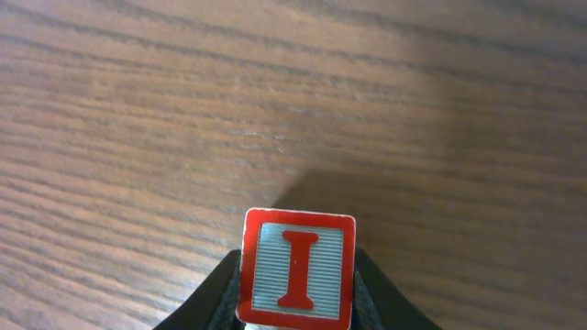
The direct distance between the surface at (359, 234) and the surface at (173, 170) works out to 78 mm.
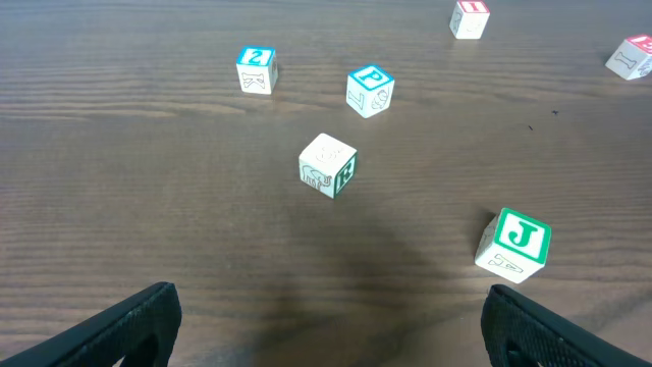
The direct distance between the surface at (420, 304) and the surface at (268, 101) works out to 214 mm.
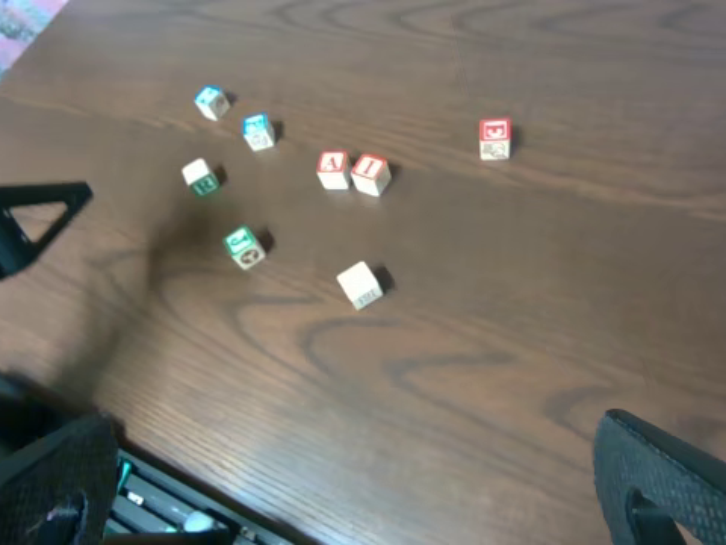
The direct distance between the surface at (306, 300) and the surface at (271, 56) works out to 404 mm.
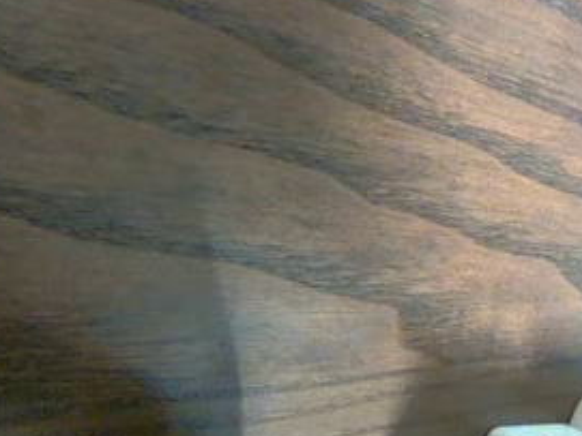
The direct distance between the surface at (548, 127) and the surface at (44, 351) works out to 93 mm.
